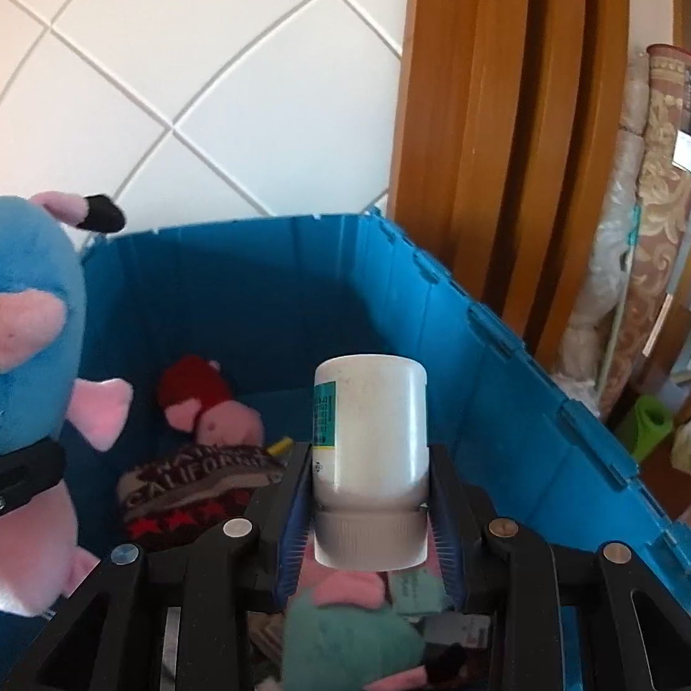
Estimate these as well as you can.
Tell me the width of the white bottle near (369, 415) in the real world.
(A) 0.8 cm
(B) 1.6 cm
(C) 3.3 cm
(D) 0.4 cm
C
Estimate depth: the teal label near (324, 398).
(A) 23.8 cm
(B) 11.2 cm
B
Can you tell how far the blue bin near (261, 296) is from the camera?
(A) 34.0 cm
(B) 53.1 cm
B
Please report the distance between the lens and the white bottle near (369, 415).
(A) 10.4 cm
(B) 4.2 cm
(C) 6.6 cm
A
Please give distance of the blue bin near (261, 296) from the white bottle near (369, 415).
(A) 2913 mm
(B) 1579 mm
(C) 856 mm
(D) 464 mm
D
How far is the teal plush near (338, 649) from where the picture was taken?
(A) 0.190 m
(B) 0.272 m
A
